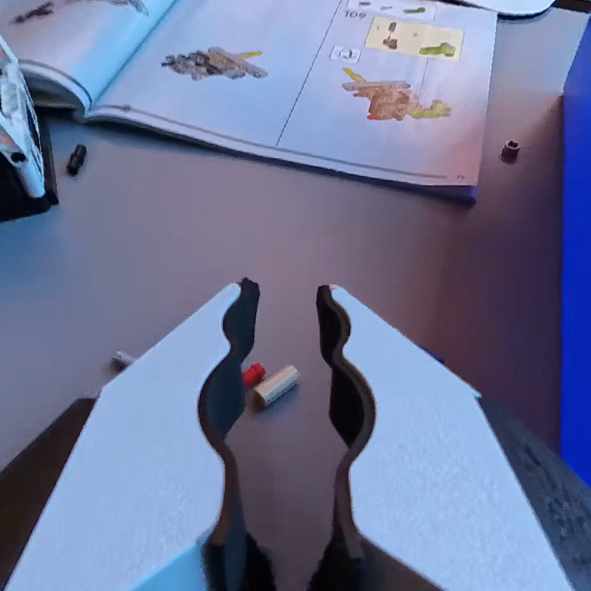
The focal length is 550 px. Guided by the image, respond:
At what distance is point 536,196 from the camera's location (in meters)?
0.261

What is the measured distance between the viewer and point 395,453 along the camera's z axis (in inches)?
3.22

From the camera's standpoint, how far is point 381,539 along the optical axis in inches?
2.67

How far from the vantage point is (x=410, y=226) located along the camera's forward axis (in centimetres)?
24.6

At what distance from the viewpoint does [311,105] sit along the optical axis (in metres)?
0.295

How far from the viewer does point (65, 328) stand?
0.205 m

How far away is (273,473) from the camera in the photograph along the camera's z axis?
0.173 meters

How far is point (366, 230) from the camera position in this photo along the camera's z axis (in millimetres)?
243
